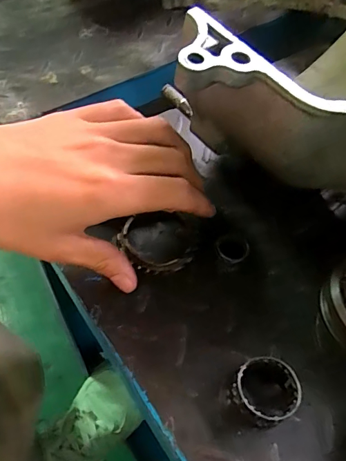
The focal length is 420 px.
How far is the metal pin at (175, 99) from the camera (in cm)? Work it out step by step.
Edge pixels: (163, 86), (193, 115)
Real span ≈ 3.1 cm
Apparent span = sqrt((193 - 163)^2 + (115 - 86)^2) = 42 px
Distance from the camera = focal length * real span / apparent span = 420 * 3.1 / 42 = 31.0 cm
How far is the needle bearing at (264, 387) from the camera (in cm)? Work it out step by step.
Edge pixels: (240, 366), (293, 414)
Real span ≈ 4.0 cm
Apparent span = sqrt((293 - 240)^2 + (414 - 366)^2) = 72 px
Distance from the camera = focal length * real span / apparent span = 420 * 4.0 / 72 = 23.3 cm
